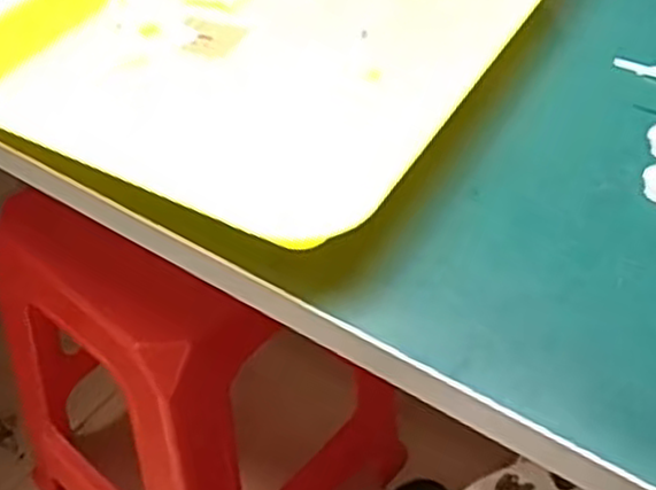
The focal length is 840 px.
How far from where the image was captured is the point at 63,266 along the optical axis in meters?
0.718

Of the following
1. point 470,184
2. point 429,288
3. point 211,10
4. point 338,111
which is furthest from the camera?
point 211,10

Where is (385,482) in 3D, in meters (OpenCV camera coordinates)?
(0.070, 0.293, 1.048)

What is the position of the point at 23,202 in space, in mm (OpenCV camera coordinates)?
(-274, -38, 735)

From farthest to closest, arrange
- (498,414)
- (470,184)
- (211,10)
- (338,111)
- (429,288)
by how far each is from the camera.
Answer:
(211,10) > (338,111) > (470,184) > (429,288) > (498,414)

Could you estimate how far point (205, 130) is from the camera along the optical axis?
17.00 inches

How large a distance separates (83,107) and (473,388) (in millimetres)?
253

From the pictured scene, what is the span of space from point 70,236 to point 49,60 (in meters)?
0.275

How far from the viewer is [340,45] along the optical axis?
0.466 m

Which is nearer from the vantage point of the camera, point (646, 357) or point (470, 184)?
point (646, 357)

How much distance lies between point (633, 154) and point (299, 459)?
626 millimetres

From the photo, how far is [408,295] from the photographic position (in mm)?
343

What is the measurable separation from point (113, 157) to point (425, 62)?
0.174m

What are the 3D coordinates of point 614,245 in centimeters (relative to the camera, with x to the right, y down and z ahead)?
(12.2, 0.0, 36.7)

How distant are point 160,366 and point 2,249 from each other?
219 mm

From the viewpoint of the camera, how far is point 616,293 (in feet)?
1.138

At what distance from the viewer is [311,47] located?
0.468 m

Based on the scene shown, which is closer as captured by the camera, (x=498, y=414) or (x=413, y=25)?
(x=498, y=414)

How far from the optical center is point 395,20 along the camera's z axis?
0.480m

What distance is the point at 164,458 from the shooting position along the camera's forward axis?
0.723 meters

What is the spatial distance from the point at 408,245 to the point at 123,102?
6.99 inches

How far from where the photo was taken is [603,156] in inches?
15.91

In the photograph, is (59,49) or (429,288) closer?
(429,288)
